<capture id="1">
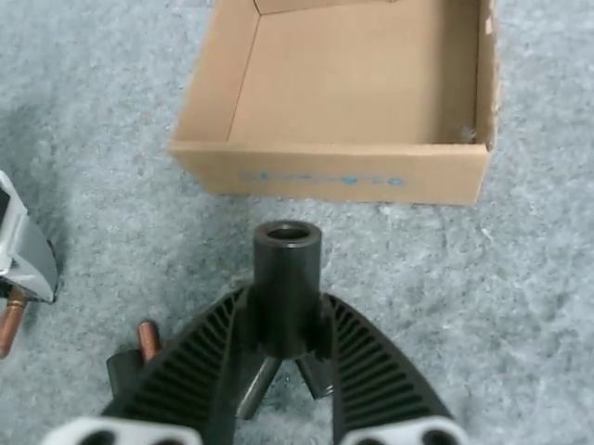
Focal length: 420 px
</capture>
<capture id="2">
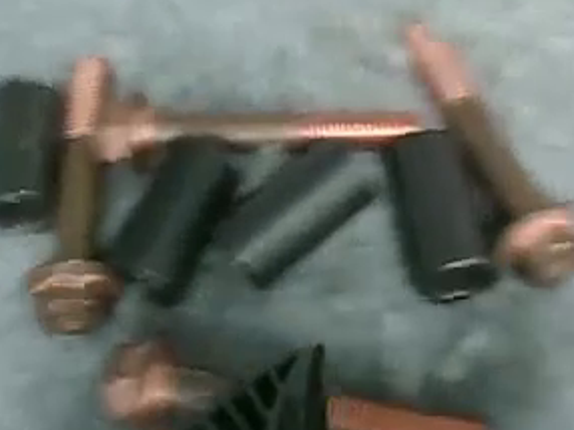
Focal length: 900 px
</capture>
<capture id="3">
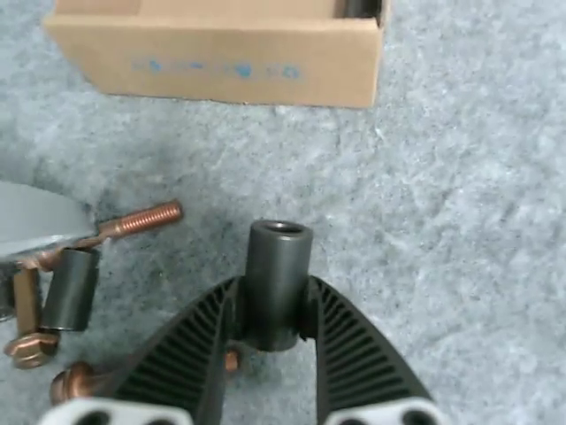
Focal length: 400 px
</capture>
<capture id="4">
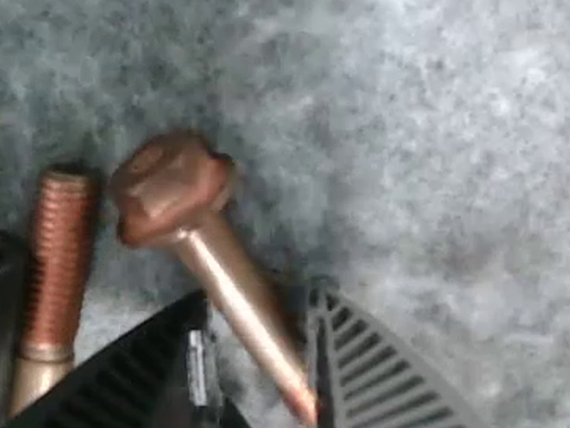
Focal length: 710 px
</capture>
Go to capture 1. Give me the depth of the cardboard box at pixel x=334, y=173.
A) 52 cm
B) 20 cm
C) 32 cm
B
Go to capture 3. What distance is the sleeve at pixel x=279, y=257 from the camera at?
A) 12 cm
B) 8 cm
A
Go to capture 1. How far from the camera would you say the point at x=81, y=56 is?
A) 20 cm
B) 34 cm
B
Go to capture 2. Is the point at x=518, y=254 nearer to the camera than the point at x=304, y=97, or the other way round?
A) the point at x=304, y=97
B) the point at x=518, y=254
B
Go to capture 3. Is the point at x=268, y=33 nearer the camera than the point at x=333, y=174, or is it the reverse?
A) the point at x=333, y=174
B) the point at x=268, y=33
B
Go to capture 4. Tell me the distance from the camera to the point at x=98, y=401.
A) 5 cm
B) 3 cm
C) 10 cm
C
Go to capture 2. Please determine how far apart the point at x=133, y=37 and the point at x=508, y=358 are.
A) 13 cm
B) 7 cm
A
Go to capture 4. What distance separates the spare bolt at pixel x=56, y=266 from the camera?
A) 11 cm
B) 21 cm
A
